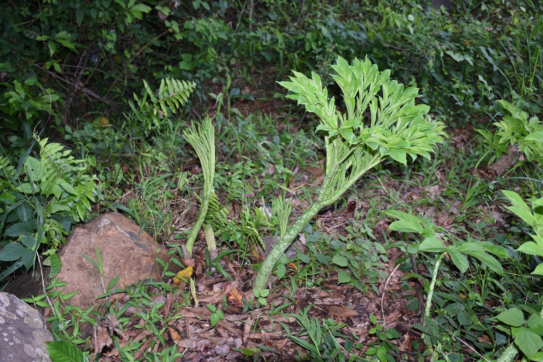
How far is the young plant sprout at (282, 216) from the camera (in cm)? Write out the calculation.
Edges: (276, 198), (284, 233)
Actual size ≈ 23.1 cm
Size in the image = sqrt((284 - 276)^2 + (233 - 198)^2) = 36 px
Focal length ≈ 340 px
Distance from the camera = focal length * actual size / size in the image = 340 * 23.1 / 36 = 218.2 cm
